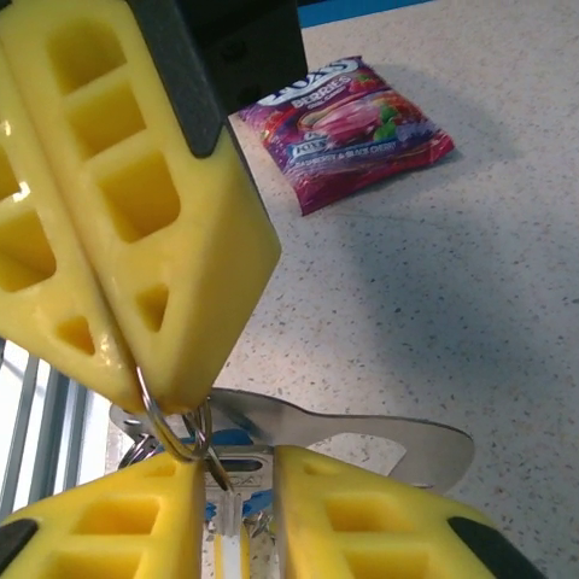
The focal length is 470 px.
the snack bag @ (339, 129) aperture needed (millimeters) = 114
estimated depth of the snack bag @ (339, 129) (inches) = 14.4
